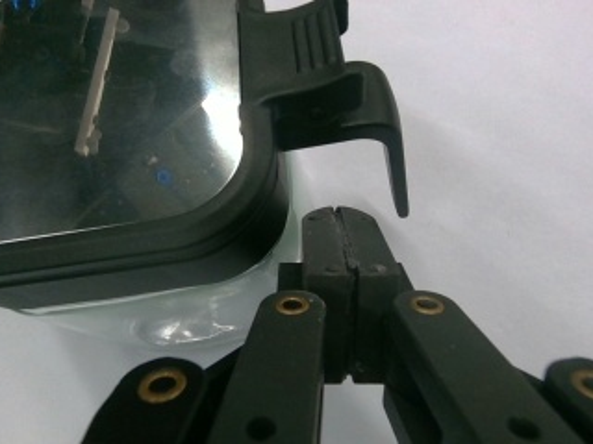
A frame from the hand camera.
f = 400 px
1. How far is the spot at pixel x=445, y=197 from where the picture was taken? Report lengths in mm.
153 mm.
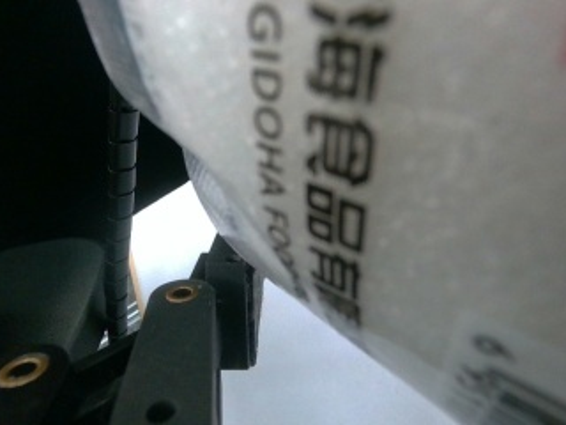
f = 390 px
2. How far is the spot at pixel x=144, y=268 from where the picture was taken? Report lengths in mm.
318 mm.
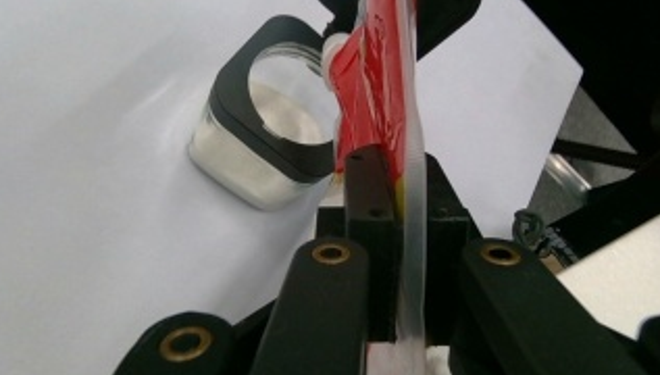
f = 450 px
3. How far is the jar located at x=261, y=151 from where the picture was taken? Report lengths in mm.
219 mm.
